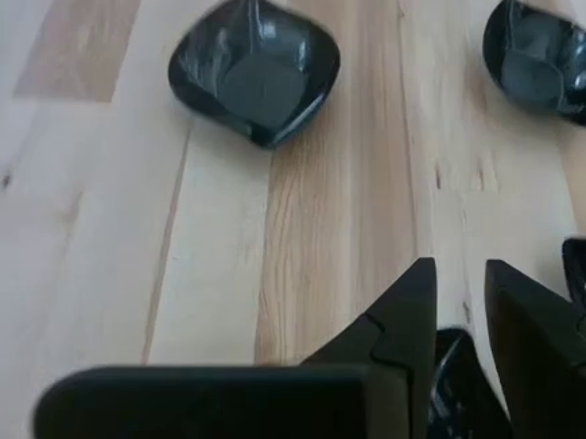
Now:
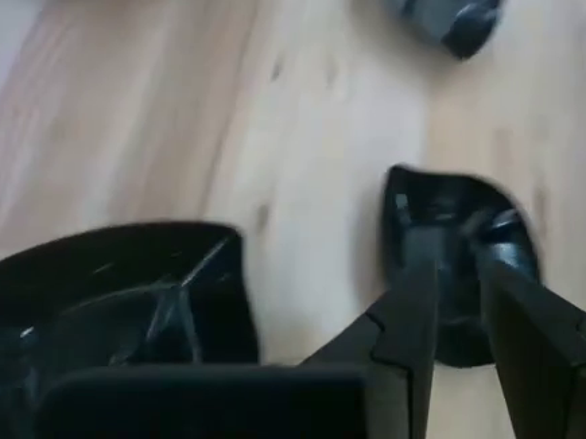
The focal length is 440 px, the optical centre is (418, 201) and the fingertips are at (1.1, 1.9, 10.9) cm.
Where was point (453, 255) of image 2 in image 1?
out of view
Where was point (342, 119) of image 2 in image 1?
[502, 206]
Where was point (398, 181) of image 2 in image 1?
[569, 251]
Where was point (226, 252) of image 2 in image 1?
[463, 349]
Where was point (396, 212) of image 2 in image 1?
[579, 280]
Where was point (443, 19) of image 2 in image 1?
[560, 95]
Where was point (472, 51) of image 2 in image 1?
out of view
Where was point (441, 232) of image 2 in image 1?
out of view
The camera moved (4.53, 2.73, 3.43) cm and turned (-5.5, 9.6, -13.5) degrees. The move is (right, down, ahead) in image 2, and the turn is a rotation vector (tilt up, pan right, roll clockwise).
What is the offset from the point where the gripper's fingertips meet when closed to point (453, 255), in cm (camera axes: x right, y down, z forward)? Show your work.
In image 1: out of view, so can't triangulate
Depth by eye: about 20.2 cm
Right of the camera = (x - centre x) * depth / focal length = (453 - 418) * 20.2 / 440 = 1.6 cm
Down from the camera = (y - centre y) * depth / focal length = (255 - 201) * 20.2 / 440 = 2.5 cm
Offset = (right, down, depth) - fingertips = (1.6, 2.5, 20.2) - (1.1, 1.9, 10.9) = (0.5, 0.6, 9.3) cm
Between the fingers? no
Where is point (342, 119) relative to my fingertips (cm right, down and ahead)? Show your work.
In image 1: (502, 206)
Lens distortion: small
Without the rotation = (502, 206) rotated by (5.5, -9.6, 13.5) degrees = (429, 175)
Disparity in x = 429 - 342 = 87 px
Pixels from centre = 429 - 418 = 11 px
Depth = (focal length * move right - pixels from centre * move ahead) / disparity = (440 * 4.53 - 11 * 3.43) / 87 = (1993.2 - 37.73) / 87 = 1955.47 / 87 = 22.5 cm
Right of the camera = (x - centre x) * depth / focal length = (342 - 418) * 22.5 / 440 = -3.9 cm
Down from the camera = (y - centre y) * depth / focal length = (119 - 201) * 22.5 / 440 = -4.2 cm
Offset = (right, down, depth) - fingertips = (-3.9, -4.2, 22.5) - (1.1, 1.9, 10.9) = (-5.0, -6.1, 11.6) cm
Between the fingers? no
